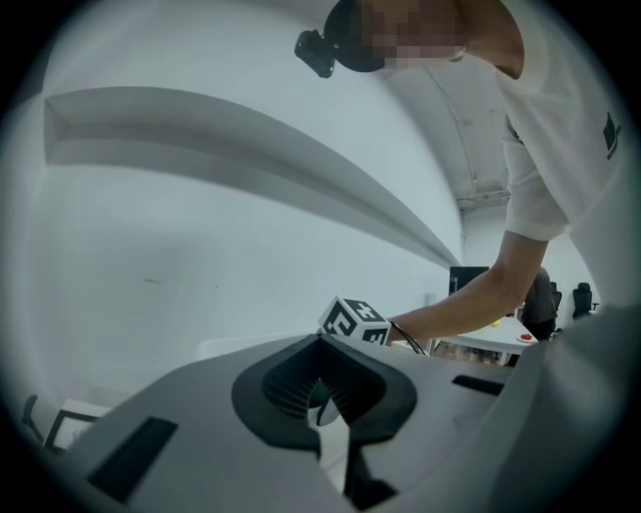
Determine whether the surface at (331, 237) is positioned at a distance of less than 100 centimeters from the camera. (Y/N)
Y
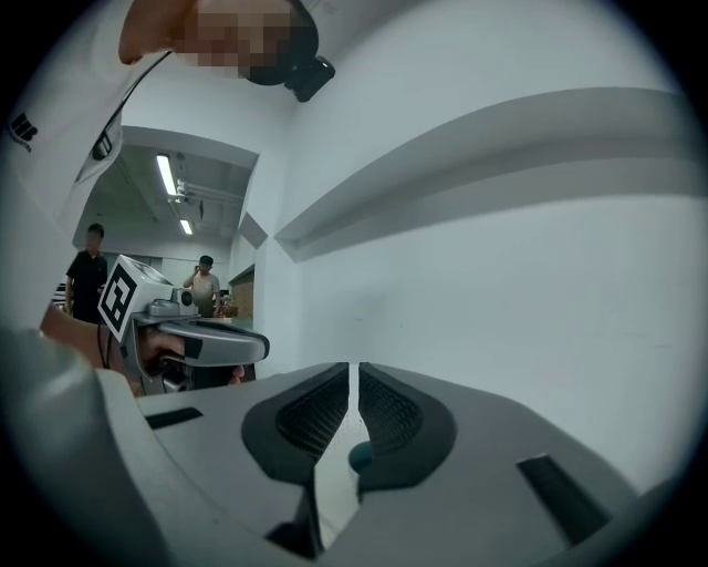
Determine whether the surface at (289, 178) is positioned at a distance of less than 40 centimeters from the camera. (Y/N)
N
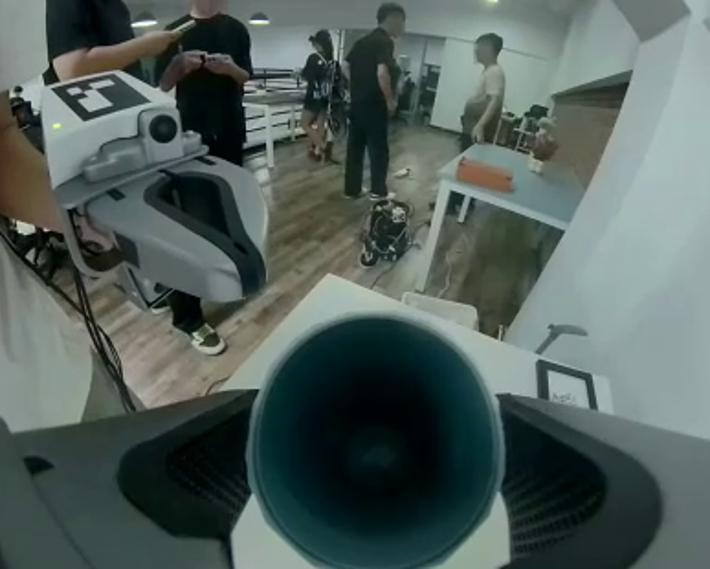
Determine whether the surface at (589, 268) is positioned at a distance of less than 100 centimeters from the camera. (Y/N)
Y
